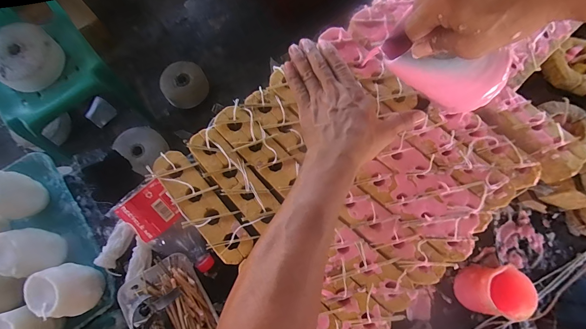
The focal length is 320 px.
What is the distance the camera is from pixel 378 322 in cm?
36.8

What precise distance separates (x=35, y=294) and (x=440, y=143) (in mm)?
624

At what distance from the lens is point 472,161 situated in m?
0.427

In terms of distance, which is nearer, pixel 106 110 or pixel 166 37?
pixel 106 110

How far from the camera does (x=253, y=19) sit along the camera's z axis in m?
1.670

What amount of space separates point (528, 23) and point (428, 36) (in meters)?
0.078

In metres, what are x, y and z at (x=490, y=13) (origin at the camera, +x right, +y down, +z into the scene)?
(0.153, -0.118, 0.262)

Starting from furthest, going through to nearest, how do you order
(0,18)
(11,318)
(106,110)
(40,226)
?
(106,110), (0,18), (40,226), (11,318)

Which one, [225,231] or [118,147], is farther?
[118,147]

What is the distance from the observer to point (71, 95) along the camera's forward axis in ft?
3.335

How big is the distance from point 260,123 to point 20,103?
1.015 meters

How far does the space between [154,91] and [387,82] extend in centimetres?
132.9

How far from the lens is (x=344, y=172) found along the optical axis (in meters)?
0.337

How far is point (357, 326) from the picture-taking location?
0.365 m

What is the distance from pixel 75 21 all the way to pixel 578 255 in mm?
1605

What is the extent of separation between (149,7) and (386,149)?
152.5 centimetres

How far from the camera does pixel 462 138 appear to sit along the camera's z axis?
44.0 centimetres

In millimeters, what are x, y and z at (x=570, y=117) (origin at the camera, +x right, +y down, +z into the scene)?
(422, -71, 516)

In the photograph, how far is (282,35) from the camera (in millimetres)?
1609

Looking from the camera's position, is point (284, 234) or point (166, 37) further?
point (166, 37)

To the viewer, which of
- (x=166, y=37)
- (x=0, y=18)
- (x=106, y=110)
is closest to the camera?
(x=0, y=18)

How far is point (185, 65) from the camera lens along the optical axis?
1.405 metres

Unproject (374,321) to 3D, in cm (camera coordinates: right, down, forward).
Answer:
(9.3, 18.1, 36.8)
